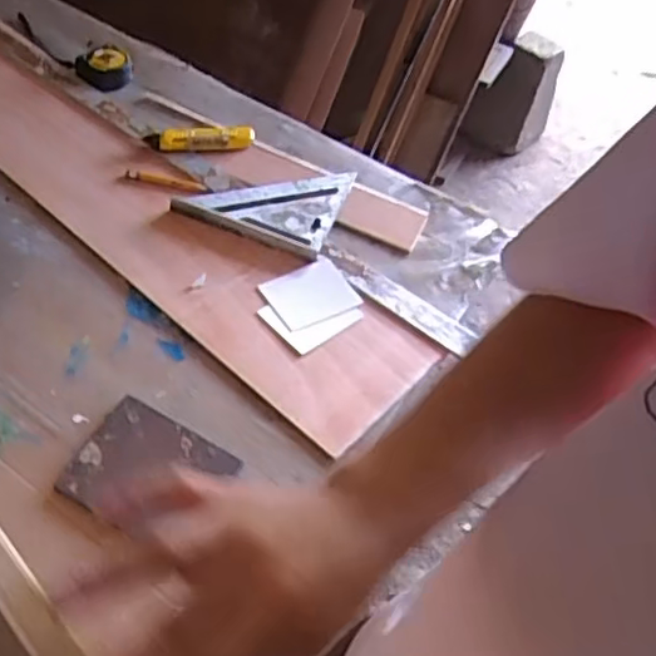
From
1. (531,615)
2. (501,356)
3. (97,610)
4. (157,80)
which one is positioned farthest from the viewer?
(157,80)

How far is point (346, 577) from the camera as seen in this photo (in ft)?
1.121

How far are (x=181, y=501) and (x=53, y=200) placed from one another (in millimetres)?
621

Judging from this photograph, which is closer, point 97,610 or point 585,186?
point 97,610

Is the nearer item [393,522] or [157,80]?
[393,522]

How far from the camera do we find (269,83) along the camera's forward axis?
1.759m

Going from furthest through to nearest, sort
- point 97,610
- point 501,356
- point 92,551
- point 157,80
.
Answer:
point 157,80, point 92,551, point 501,356, point 97,610

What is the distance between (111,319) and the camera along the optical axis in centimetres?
75.2

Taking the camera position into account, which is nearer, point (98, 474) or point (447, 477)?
point (447, 477)

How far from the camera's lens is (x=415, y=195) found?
99.4 centimetres

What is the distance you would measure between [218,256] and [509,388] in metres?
0.486

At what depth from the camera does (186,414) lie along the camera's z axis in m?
0.699

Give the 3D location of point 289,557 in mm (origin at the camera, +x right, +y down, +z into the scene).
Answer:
(-18, 98, 327)

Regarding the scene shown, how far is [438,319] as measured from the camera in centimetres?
85.2

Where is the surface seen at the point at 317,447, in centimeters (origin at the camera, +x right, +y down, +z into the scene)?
(-1.3, 11.1, 71.4)

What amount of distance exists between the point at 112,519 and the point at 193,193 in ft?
1.388

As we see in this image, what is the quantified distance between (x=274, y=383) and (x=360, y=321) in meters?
0.132

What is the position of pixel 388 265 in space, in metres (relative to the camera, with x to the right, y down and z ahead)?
(0.064, -0.074, 0.896)

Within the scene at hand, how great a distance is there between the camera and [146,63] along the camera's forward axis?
104.3 cm

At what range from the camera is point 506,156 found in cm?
239.4

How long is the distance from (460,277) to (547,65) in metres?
1.534

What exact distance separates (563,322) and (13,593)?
30.5cm

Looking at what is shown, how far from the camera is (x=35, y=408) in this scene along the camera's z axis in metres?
0.667
